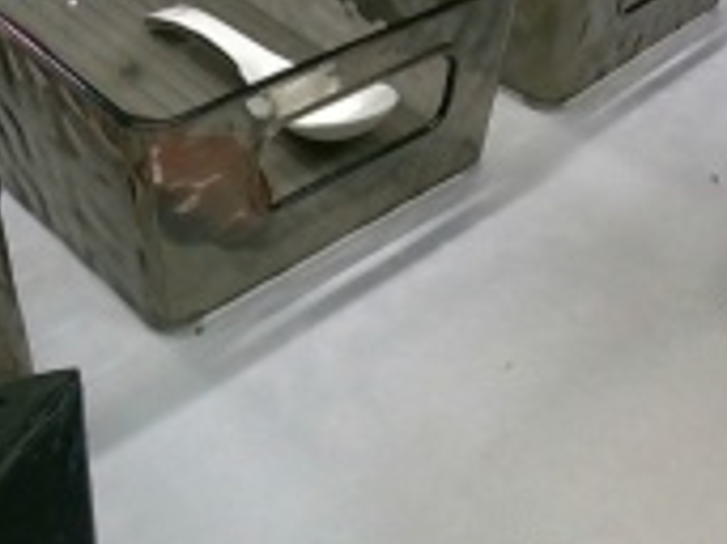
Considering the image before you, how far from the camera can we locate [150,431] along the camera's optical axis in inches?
10.03

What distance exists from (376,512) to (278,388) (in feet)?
0.16

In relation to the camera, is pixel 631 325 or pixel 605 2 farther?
pixel 605 2

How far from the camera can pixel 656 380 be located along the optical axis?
0.938 ft

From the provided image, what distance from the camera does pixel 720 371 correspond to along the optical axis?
290 mm

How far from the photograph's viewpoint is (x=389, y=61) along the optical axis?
28.0 cm

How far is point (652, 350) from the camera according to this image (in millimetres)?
295

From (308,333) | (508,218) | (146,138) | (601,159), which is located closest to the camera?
(146,138)

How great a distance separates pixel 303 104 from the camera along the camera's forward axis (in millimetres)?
263

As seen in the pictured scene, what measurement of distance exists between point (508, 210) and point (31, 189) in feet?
0.54

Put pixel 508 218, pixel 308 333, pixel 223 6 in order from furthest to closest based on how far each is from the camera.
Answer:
pixel 223 6, pixel 508 218, pixel 308 333

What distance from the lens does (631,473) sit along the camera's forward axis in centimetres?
25.9

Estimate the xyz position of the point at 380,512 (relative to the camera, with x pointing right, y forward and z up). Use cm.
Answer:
(0.5, 24.2, -6.4)

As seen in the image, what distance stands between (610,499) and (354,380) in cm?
8.1

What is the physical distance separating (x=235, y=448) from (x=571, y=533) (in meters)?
0.09

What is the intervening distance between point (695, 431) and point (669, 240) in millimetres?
88

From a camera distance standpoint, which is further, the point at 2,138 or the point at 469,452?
the point at 2,138

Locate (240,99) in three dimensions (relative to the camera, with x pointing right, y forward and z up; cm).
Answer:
(-3.2, 24.3, 4.4)

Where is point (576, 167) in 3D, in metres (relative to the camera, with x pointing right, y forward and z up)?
(0.082, 0.364, 0.040)

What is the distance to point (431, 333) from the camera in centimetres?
29.2

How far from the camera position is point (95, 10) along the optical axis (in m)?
0.41

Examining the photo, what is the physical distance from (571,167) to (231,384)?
168 mm

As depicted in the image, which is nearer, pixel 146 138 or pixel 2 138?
pixel 146 138
